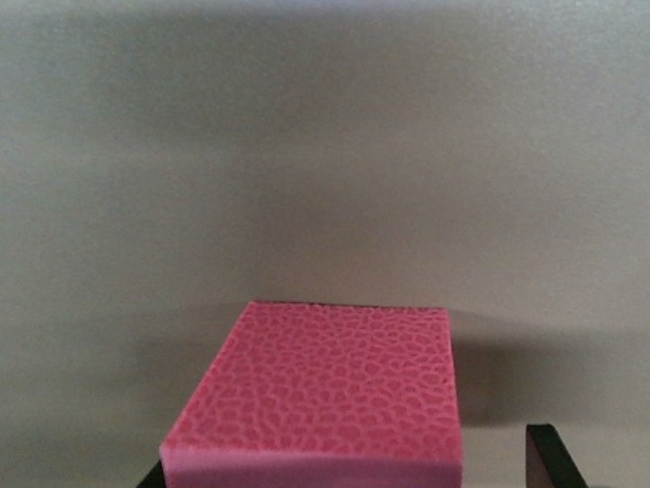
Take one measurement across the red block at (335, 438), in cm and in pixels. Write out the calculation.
Real size: about 6.2 cm
Endpoints: (165, 438), (461, 438)
Apparent size = 461 - 165 = 296 px
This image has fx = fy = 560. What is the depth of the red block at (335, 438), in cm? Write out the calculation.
Distance = focal length * real size / apparent size = 560 * 6.2 / 296 = 11.7 cm
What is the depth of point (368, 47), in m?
0.13
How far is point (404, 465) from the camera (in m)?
0.11
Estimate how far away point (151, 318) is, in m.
0.17
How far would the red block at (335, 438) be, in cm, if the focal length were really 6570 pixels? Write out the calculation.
Distance = focal length * real size / apparent size = 6570 * 6.2 / 296 = 137.6 cm
